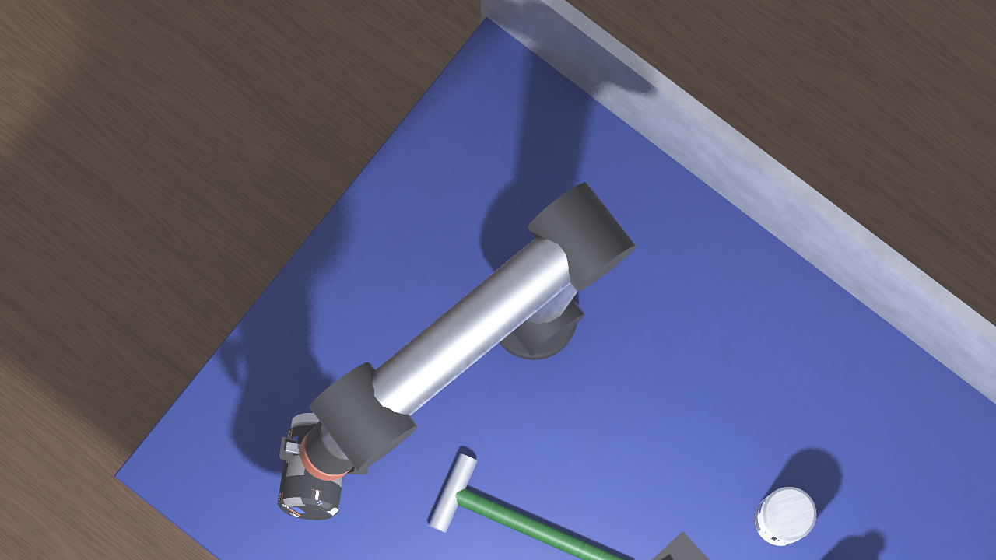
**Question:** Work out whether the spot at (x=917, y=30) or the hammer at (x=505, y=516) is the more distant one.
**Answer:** It would be the spot at (x=917, y=30).

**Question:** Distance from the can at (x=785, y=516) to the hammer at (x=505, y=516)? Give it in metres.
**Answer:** It's about 0.39 metres.

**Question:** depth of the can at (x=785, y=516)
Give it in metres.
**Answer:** The camera is 3.61 metres from the can at (x=785, y=516).

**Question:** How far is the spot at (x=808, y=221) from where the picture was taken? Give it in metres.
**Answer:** It's roughly 3.59 metres from the lens.

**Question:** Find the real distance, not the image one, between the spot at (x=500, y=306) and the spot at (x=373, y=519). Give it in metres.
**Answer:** About 0.52 metres.

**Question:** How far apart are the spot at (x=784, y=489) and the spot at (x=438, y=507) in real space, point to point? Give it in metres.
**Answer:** I'd say 0.48 metres.

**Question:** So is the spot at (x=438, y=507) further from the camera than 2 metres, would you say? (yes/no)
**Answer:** Yes.

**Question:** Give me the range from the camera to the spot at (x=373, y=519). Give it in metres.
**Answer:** Roughly 3.71 metres from the viewpoint.

